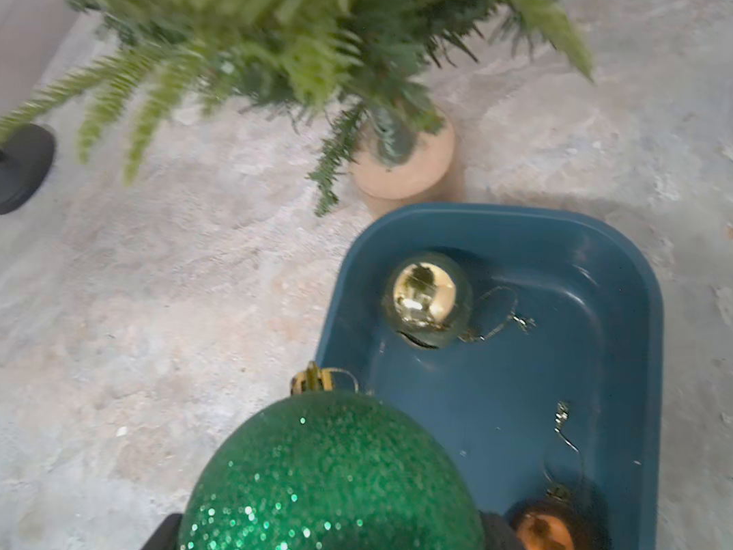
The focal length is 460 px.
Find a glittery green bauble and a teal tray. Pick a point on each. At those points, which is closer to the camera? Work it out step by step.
Glittery green bauble: at (330, 532), depth: about 7.6 cm
Teal tray: at (480, 393), depth: about 29.3 cm
Depths: 7.6 < 29.3
Closer: glittery green bauble
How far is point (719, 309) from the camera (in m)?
0.263
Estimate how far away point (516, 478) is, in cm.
27.1
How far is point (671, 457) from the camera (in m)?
0.248
